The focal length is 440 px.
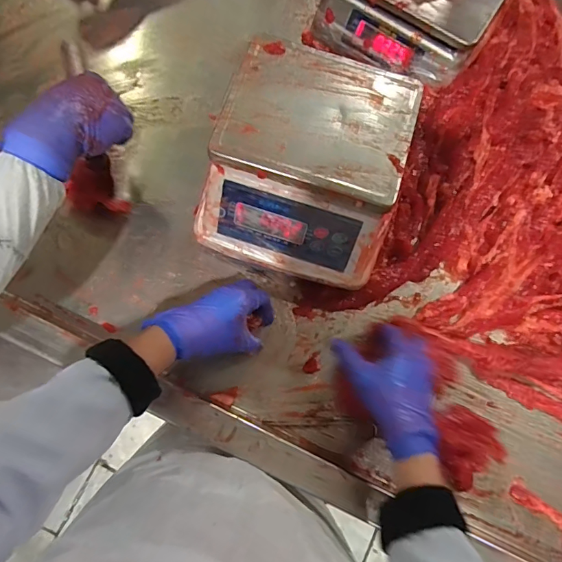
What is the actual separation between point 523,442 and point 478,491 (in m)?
0.09

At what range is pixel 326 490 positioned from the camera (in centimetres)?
49.1

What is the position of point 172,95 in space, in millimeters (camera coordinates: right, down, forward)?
(-163, -279, 664)

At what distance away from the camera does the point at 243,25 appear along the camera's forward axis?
69.7 cm

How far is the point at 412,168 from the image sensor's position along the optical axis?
615 millimetres

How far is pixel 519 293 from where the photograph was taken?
580mm

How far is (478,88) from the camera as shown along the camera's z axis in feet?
2.01

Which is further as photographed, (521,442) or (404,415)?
(521,442)

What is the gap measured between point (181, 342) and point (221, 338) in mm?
43

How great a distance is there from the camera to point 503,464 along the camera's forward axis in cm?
53.0

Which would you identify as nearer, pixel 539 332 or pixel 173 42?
pixel 539 332

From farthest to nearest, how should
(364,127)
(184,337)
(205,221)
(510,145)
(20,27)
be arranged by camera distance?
(20,27) > (510,145) > (205,221) > (364,127) > (184,337)

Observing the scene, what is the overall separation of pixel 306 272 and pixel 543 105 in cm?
41.2

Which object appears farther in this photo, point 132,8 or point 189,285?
point 132,8

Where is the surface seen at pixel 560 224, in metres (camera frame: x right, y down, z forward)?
(0.367, -0.074, 0.574)

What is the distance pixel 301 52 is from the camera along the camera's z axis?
51.0cm

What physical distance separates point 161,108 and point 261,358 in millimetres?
399

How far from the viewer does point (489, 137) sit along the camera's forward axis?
23.84 inches

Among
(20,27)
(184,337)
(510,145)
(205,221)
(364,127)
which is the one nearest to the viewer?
(184,337)

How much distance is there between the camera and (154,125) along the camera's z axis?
2.110 feet

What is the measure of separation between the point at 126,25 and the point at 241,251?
460 millimetres

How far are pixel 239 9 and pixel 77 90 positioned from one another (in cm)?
37.9

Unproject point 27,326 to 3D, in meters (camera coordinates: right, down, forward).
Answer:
(-0.295, 0.053, 0.513)
